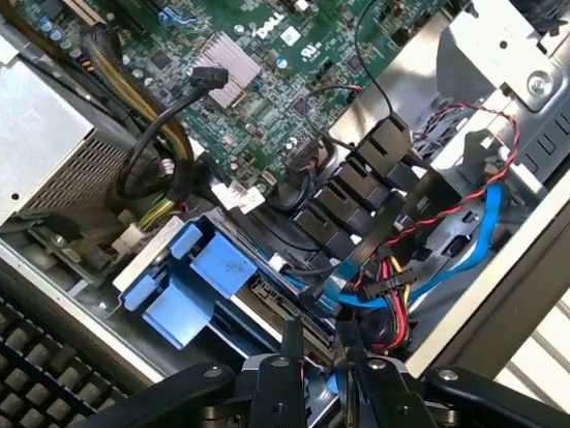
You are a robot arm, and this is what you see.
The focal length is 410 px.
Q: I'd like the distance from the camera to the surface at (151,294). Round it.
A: approx. 8 in
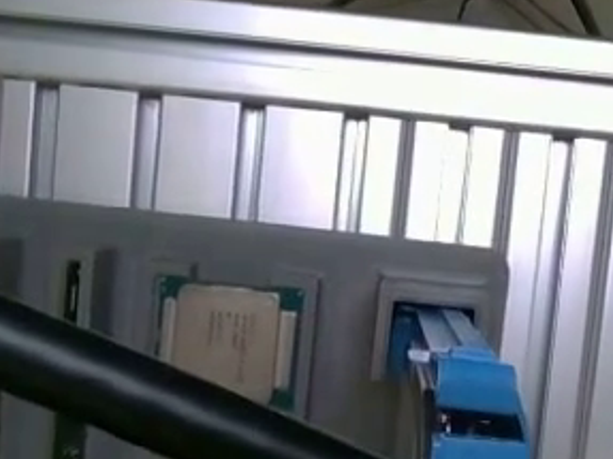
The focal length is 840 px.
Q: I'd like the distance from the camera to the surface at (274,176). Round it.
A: approx. 13 in
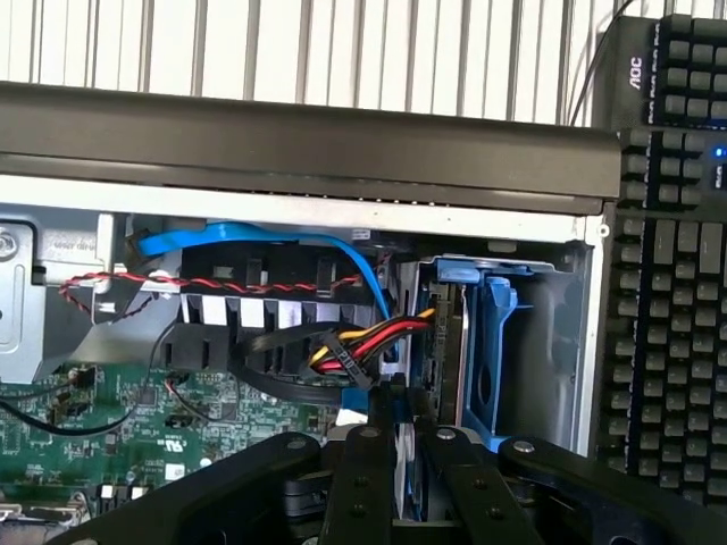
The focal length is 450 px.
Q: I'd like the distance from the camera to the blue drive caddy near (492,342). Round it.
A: approx. 9 in
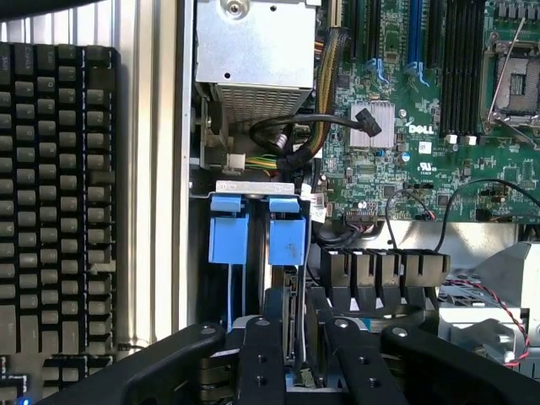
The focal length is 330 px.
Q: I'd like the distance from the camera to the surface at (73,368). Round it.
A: approx. 12 in
